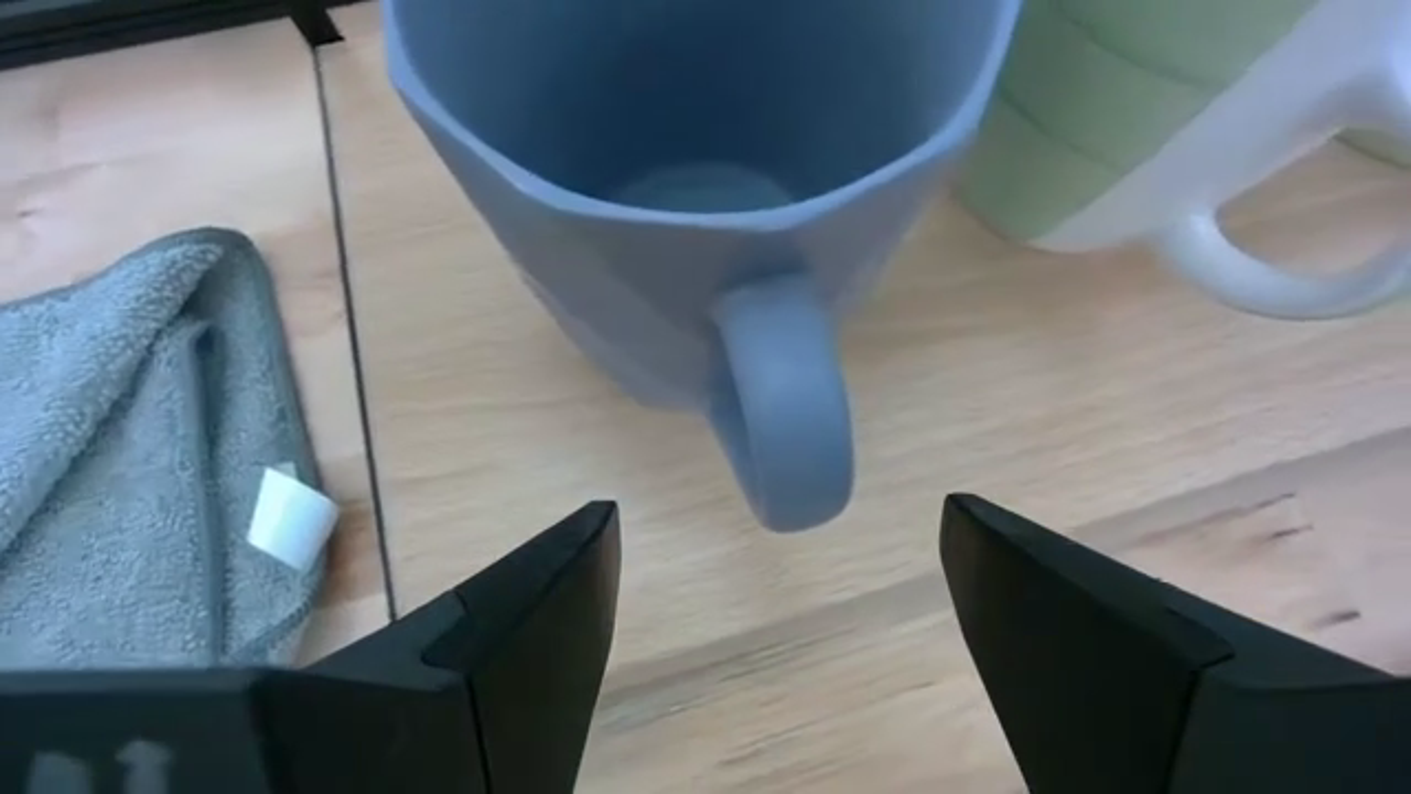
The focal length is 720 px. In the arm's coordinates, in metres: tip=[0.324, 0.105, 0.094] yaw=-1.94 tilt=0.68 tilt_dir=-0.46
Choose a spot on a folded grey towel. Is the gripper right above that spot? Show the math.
Folded grey towel: at (133, 442)
Going straight down, the gripper lands at: (722, 584)
Gap right in the image ≈ -0.170 m
Gap up in the image ≈ 0.038 m
Image right, in the arm's axes = (cos(yaw), sin(yaw)) = (cos(-1.94), sin(-1.94)) = (-0.361, -0.933)
Image up, in the arm's axes = (-sin(yaw), cos(yaw)) = (0.933, -0.361)
Move = gap right × image right + gap up × image up = -0.170 × (-0.361, -0.933) + 0.038 × (0.933, -0.361) = (0.097, 0.145) m
Goal = tip + move = (0.324, 0.105) + (0.097, 0.145) = (0.421, 0.250) m
Length of the move = √(0.097² + 0.145²) = 0.174 m
Lined up (within 0.02 m)? 0.174 ≥ 0.02, so no
